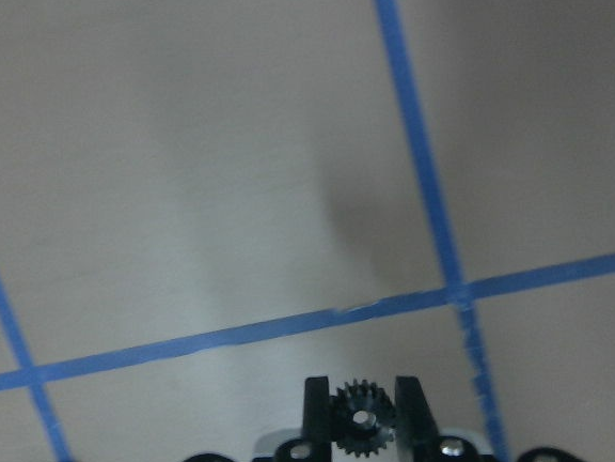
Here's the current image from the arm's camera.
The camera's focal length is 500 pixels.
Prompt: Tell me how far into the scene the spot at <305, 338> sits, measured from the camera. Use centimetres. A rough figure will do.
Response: 26 cm

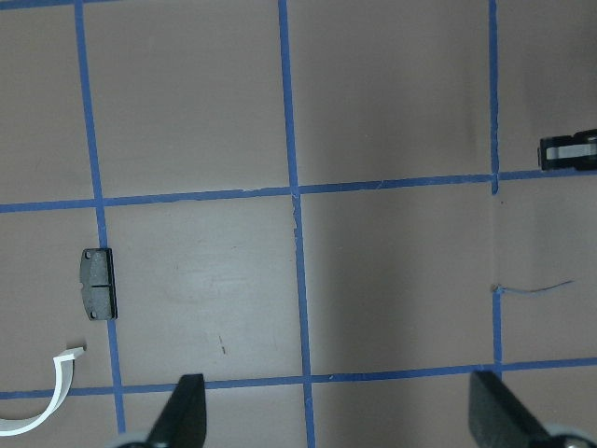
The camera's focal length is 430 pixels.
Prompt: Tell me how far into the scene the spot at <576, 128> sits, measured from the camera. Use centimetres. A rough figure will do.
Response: 51 cm

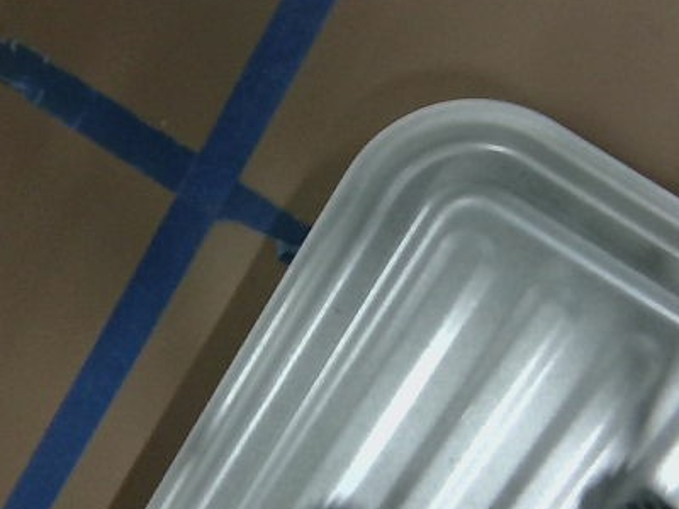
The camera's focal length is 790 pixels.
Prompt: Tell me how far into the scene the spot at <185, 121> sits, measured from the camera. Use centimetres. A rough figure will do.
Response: 17 cm

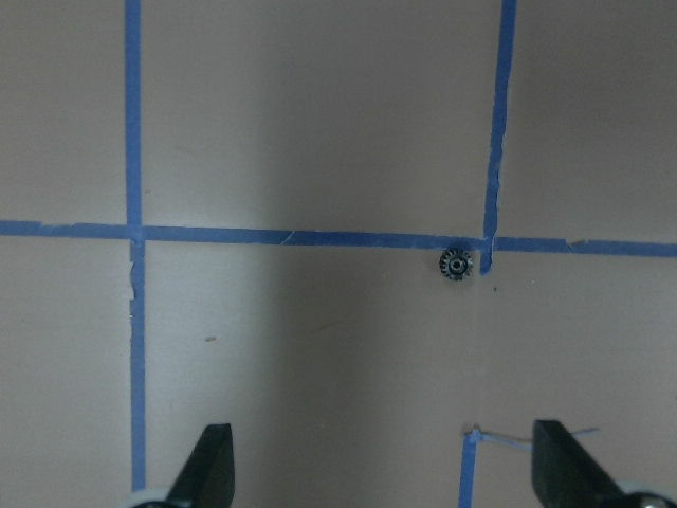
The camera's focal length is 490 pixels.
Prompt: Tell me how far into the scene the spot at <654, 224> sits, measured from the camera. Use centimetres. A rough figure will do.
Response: 37 cm

